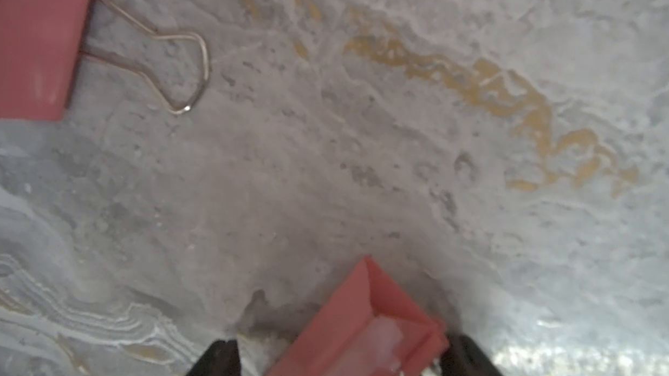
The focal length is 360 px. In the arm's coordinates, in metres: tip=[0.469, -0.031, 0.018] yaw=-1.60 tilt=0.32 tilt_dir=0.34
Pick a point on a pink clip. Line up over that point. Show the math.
Pink clip: at (336, 373)
Where the gripper would land: (341, 350)
Offset right in the picture ≈ 0.001 m
Offset up in the picture ≈ 0.005 m (measured parallel to the ground, though from here the point appears below the landing spot)
Picture right, in the arm's axes = (cos(yaw), sin(yaw)) = (cos(-1.60), sin(-1.60)) = (-0.029, -1.000)
Picture up, in the arm's axes = (-sin(yaw), cos(yaw)) = (1.000, -0.029)
Move = offset right × picture right + offset up × picture up = 0.001 × (-0.029, -1.000) + 0.005 × (1.000, -0.029) = (0.005, -0.001) m
New position = tip + move = (0.469, -0.031) + (0.005, -0.001) = (0.474, -0.032) m
Distance to move = √(0.005² + (-0.001)²) = 0.005 m
Lined up to begin with (within 0.02 m)? 0.005 < 0.02, so yes
